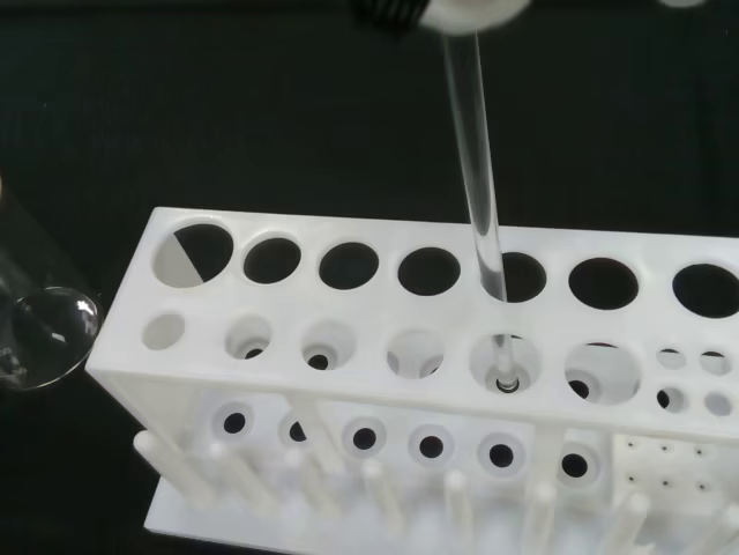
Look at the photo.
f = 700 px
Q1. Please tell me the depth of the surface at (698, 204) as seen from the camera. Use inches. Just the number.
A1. 13.8

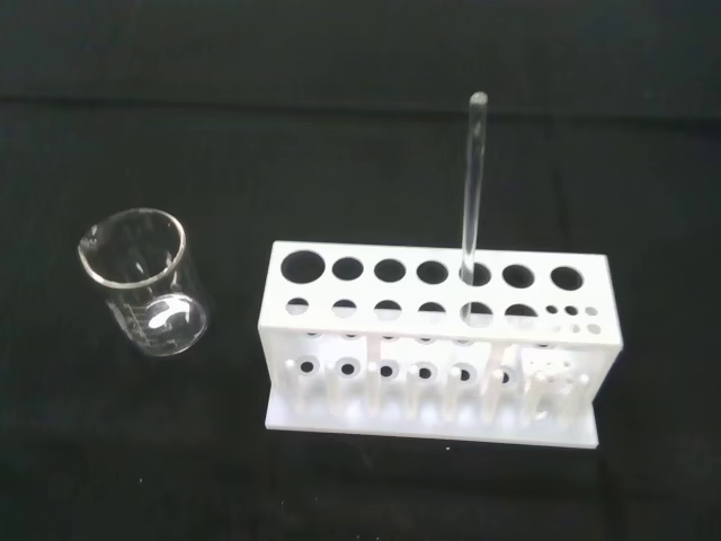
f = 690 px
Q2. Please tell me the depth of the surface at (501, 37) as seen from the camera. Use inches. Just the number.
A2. 30.1

